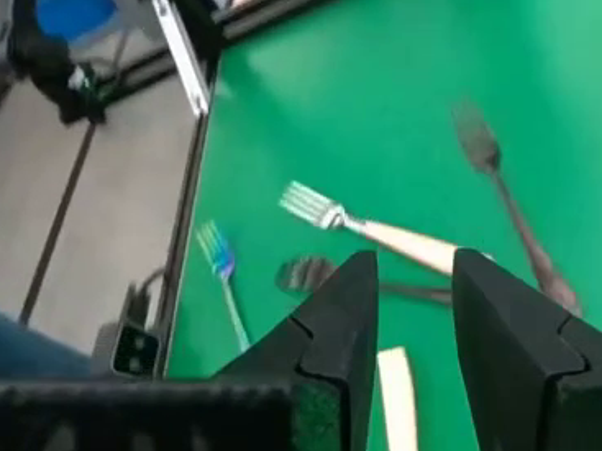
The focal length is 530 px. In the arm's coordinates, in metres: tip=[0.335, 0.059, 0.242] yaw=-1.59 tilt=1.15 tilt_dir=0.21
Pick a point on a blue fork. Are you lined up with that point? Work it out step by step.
Blue fork: pixel (218, 255)
Going straight down, the gripper lands: below the picture
Error right in the picture ~ -0.266 m
Error up in the picture ~ 0.219 m
Picture right, in the arm's axes = (cos(yaw), sin(yaw)) = (cos(-1.59), sin(-1.59)) = (-0.019, -1.000)
Picture up, in the arm's axes = (-sin(yaw), cos(yaw)) = (1.000, -0.019)
Move = error right * picture right + error up * picture up = -0.266 * (-0.019, -1.000) + 0.219 * (1.000, -0.019) = (0.224, 0.262) m
New position = tip + move = (0.335, 0.059) + (0.224, 0.262) = (0.559, 0.321) m
Length of the move = sqrt(0.224**2 + 0.262**2) = 0.345 m
Lined up (within 0.02 m)? 0.345 >= 0.02, so no
